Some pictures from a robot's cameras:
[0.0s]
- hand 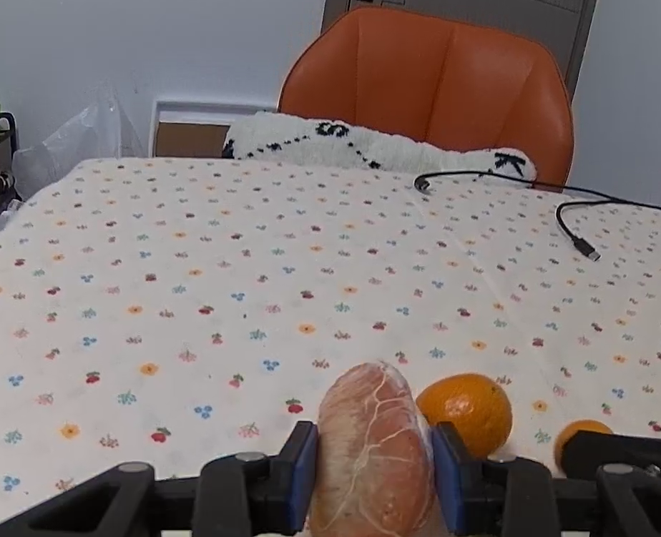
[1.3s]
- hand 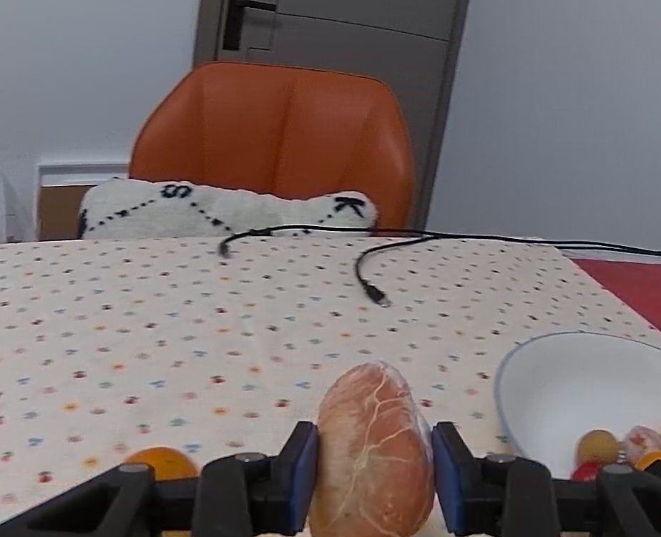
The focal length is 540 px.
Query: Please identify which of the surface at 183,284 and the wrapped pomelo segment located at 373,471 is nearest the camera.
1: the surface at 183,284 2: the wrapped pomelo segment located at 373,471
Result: 2
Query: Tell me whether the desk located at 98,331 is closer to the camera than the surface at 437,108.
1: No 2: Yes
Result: 2
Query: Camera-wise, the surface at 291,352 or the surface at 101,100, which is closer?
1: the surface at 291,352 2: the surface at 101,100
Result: 1
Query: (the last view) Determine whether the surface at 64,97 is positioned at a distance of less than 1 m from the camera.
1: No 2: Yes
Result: 1
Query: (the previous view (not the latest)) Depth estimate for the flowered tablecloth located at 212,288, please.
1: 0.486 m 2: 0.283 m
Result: 2
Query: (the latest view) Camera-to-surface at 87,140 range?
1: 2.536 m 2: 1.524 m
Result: 2
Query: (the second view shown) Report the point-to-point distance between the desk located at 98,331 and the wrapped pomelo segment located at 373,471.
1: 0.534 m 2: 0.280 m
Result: 2
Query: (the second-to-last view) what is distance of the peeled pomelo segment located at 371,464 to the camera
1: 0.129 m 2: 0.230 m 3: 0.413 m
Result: 1
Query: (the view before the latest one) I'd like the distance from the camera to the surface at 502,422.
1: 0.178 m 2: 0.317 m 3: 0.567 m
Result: 1
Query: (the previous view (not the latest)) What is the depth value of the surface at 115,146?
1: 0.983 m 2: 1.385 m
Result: 2
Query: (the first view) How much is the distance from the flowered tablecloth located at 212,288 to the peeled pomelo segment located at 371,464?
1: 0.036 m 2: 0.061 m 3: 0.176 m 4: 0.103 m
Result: 3
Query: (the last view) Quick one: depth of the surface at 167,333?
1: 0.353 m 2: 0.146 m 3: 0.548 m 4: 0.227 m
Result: 1
